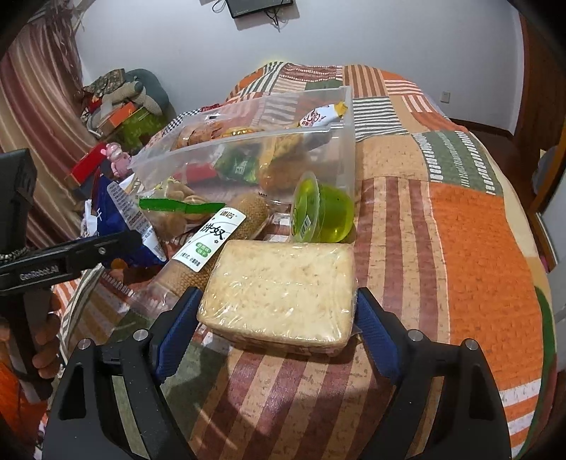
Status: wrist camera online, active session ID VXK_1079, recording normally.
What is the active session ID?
VXK_1079

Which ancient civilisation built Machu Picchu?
Machu Picchu was built by the Inca in the fifteenth century.

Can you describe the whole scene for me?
A black gripper holds a pale, rounded item in clear wrapping above a striped cloth in brown, orange, white and green. Behind it are a clear plastic bin with packaged items inside, a green cup-shaped item and several other wrapped things. Further back there is a light wall, a brown curtain and a pile of colourful objects.

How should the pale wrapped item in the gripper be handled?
Hold it gently with light, even pressure so that it doesn't get squashed or its wrapping torn.

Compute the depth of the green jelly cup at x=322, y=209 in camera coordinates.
Around 5.5 inches.

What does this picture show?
It shows a black gripper holding a pale wrapped item over a striped cloth, with a clear bin and other packaged items behind it.

